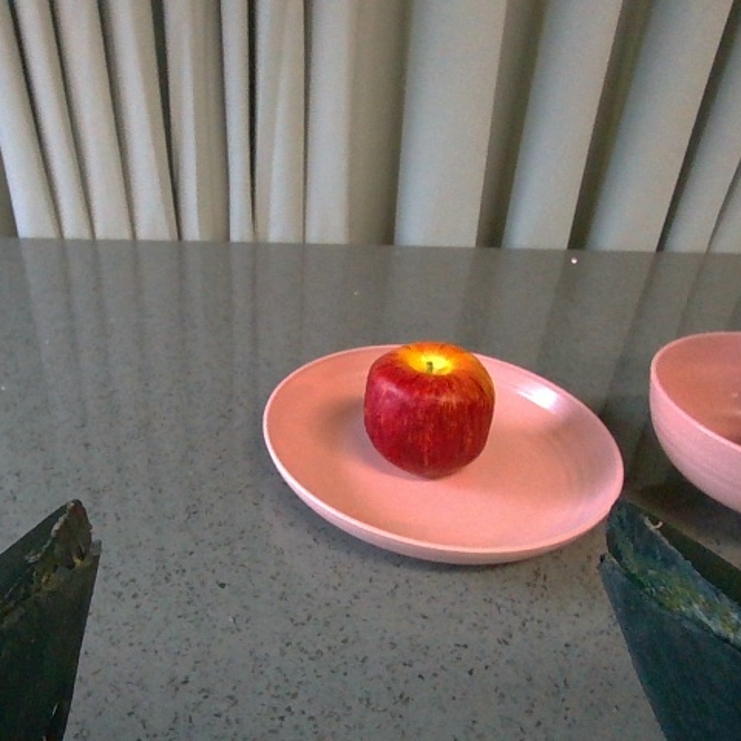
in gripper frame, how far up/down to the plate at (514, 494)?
Down by 14.8 cm.

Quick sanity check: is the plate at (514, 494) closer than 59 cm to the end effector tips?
Yes.

